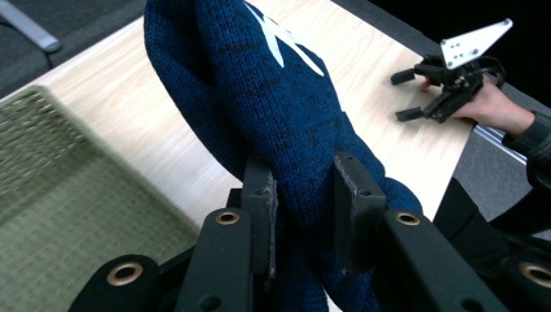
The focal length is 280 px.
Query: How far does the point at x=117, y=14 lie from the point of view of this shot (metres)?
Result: Estimated at 1.411 metres.
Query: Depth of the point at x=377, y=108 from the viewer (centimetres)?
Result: 50.3 centimetres from the camera.
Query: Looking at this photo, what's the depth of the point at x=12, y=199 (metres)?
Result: It's 0.340 metres away.
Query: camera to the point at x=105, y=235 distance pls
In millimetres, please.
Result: Roughly 340 millimetres.
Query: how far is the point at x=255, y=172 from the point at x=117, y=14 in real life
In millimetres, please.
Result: About 1699 millimetres, straight-line.
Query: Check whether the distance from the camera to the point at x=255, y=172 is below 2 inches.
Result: No
